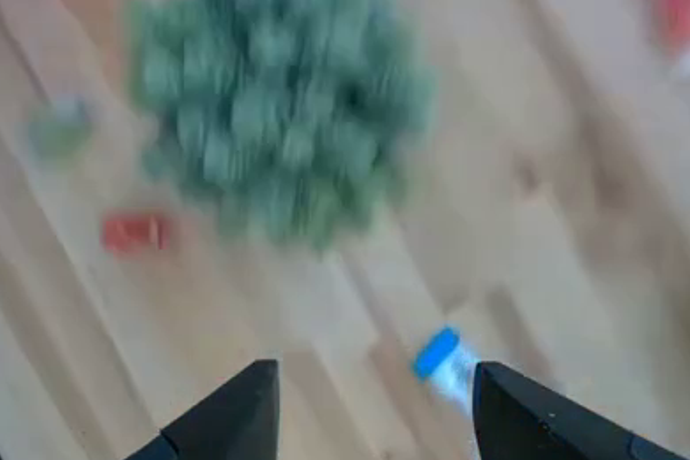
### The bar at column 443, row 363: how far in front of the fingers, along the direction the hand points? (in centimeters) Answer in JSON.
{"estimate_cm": 22.9}

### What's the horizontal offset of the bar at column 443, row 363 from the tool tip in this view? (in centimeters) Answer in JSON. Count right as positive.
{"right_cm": 5.6}

